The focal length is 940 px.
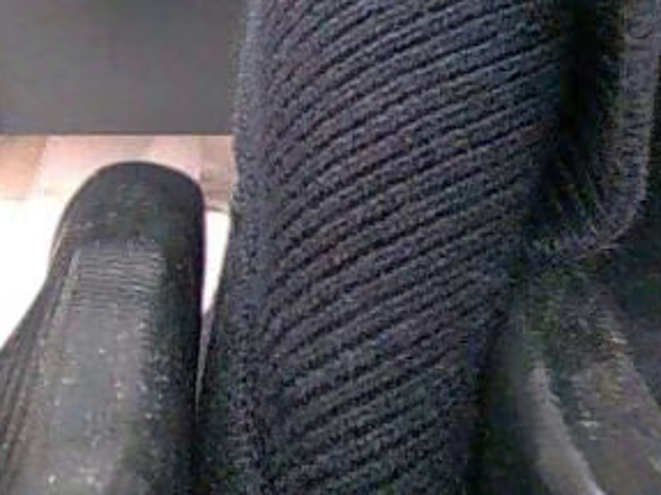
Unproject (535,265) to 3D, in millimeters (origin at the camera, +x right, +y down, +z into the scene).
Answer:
(15, 1, 73)

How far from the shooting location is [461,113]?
0.063 m

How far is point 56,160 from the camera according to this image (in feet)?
3.748

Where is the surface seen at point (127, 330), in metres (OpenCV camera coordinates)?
(-0.014, 0.006, 0.063)

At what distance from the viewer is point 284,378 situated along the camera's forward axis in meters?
0.065

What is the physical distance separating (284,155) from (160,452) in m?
0.022

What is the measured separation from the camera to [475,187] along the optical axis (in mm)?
64

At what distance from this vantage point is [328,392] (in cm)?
6.4

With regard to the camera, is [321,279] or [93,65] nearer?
[321,279]

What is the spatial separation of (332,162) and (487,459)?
0.023 m

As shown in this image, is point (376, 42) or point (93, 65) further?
point (93, 65)

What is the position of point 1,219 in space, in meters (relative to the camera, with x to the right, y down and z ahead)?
(-0.394, -0.032, 1.083)

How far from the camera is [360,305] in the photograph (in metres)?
0.063

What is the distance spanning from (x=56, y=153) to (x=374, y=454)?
3.778 ft

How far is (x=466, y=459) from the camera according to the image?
2.65 inches

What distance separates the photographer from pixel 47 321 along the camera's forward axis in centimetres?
6.5

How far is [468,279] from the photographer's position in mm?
65

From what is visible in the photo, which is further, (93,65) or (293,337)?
(93,65)
